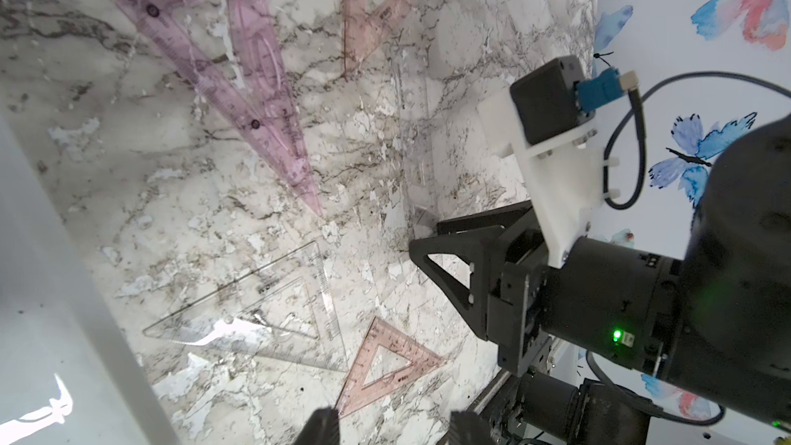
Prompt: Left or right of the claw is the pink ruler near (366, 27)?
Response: Left, no doubt.

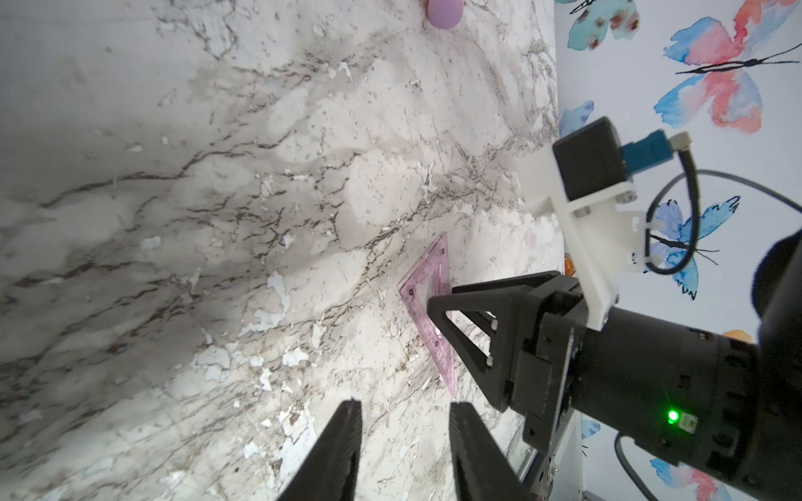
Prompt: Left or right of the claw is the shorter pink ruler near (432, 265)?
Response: Right, no doubt.

